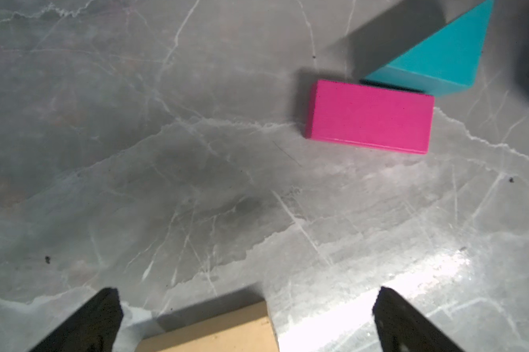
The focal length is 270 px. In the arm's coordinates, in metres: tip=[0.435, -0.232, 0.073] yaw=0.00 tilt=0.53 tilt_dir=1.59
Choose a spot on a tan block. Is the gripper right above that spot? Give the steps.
Tan block: at (223, 348)
Spot straight below the gripper: (256, 251)
Gap right in the picture ≈ -0.017 m
Gap up in the picture ≈ -0.043 m
Picture right, in the arm's axes = (cos(yaw), sin(yaw)) = (cos(0.00), sin(0.00)) = (1.000, 0.000)
Picture up, in the arm's axes = (-sin(yaw), cos(yaw)) = (0.000, 1.000)
Move = gap right × picture right + gap up × picture up = -0.017 × (1.000, 0.000) + (-0.043) × (0.000, 1.000) = (-0.017, -0.043) m
New position = tip + move = (0.435, -0.232) + (-0.017, -0.043) = (0.418, -0.275) m
Distance to move = √((-0.017)² + (-0.043)²) = 0.046 m
Lined up (within 0.02 m)? 0.046 ≥ 0.02, so no
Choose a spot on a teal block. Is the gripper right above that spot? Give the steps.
Teal block: at (437, 67)
Spot straight below the gripper: (256, 251)
Gap right in the picture ≈ 0.083 m
Gap up in the picture ≈ 0.087 m
Picture right, in the arm's axes = (cos(yaw), sin(yaw)) = (cos(0.00), sin(0.00)) = (1.000, 0.000)
Picture up, in the arm's axes = (-sin(yaw), cos(yaw)) = (0.000, 1.000)
Move = gap right × picture right + gap up × picture up = 0.083 × (1.000, 0.000) + 0.087 × (0.000, 1.000) = (0.083, 0.087) m
New position = tip + move = (0.435, -0.232) + (0.083, 0.087) = (0.518, -0.145) m
Distance to move = √(0.083² + 0.087²) = 0.120 m
Lined up (within 0.02 m)? 0.120 ≥ 0.02, so no
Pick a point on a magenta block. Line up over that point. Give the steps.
Magenta block: at (360, 115)
Spot straight below the gripper: (256, 251)
Gap right in the picture ≈ 0.054 m
Gap up in the picture ≈ 0.069 m
Picture right, in the arm's axes = (cos(yaw), sin(yaw)) = (cos(0.00), sin(0.00)) = (1.000, 0.000)
Picture up, in the arm's axes = (-sin(yaw), cos(yaw)) = (0.000, 1.000)
Move = gap right × picture right + gap up × picture up = 0.054 × (1.000, 0.000) + 0.069 × (0.000, 1.000) = (0.054, 0.069) m
New position = tip + move = (0.435, -0.232) + (0.054, 0.069) = (0.489, -0.163) m
Distance to move = √(0.054² + 0.069²) = 0.088 m
Lined up before moving (within 0.02 m)? 0.088 ≥ 0.02, so no
